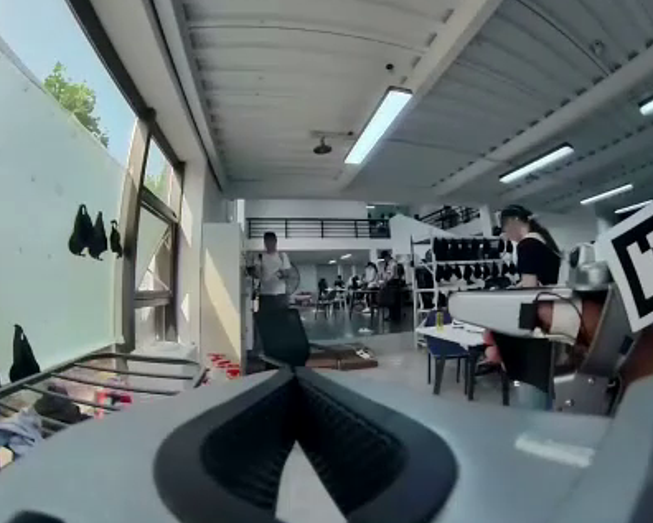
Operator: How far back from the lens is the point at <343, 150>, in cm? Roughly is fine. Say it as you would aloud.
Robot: three hundred two centimetres
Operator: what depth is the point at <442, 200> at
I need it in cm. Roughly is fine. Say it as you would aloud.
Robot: four hundred thirty-four centimetres
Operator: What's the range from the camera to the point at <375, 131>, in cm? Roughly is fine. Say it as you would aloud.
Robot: two hundred six centimetres
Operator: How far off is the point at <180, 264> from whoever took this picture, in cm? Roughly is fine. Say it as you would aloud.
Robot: two hundred twenty-five centimetres
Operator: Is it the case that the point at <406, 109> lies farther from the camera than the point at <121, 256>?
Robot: yes
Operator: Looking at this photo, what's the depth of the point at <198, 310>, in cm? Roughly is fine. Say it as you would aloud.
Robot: two hundred twenty-five centimetres
